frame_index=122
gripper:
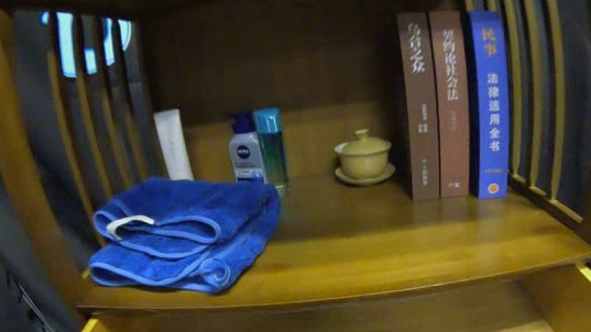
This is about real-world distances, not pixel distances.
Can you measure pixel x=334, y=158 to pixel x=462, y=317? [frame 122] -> ~35 centimeters
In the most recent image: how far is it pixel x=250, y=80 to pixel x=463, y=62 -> ~33 centimeters
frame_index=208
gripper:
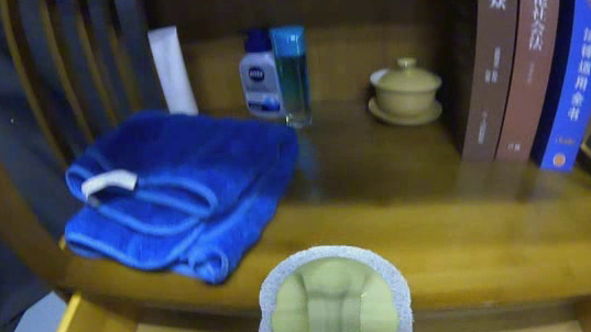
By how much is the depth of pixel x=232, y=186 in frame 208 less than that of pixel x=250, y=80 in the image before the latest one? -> 30 centimeters
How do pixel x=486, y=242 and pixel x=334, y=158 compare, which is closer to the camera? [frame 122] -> pixel x=486, y=242
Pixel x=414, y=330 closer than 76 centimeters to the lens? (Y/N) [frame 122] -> Y
